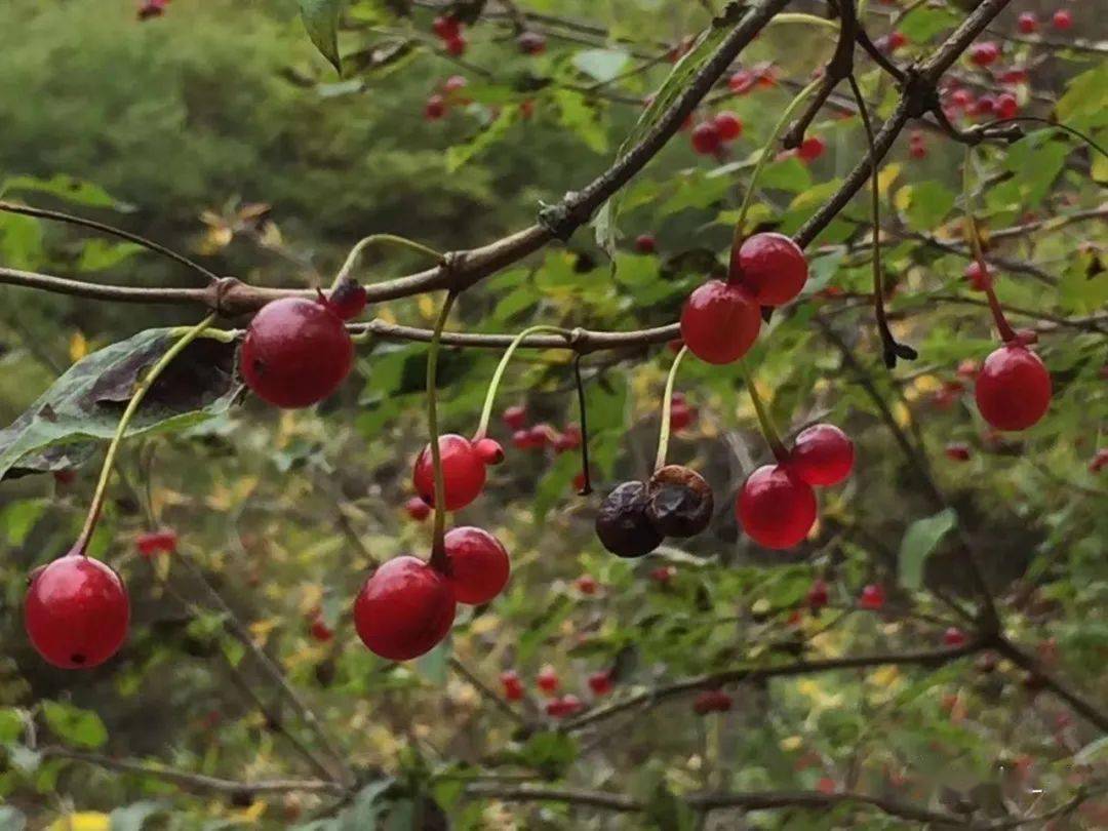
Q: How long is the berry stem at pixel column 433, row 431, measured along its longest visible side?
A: 0.020 m
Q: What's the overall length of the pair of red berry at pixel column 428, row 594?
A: 0.013 m
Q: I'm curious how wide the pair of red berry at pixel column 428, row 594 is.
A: 0.006 m
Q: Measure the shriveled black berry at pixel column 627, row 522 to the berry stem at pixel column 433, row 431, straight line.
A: 0.019 m
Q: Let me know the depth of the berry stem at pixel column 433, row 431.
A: 0.132 m
